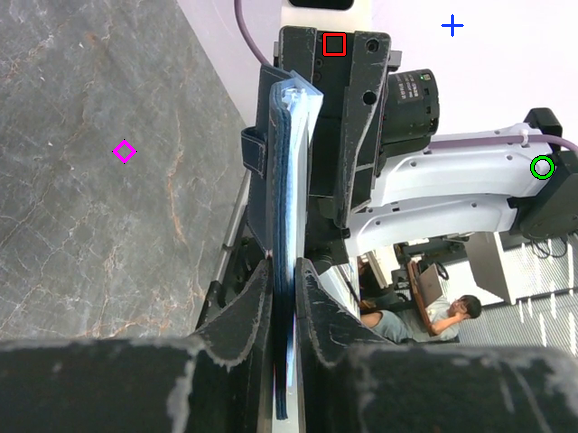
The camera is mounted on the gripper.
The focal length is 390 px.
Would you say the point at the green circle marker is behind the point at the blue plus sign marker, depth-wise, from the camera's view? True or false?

false

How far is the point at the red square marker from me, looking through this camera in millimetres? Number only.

231

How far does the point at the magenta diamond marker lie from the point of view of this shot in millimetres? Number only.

377

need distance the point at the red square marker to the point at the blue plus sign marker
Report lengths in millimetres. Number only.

482

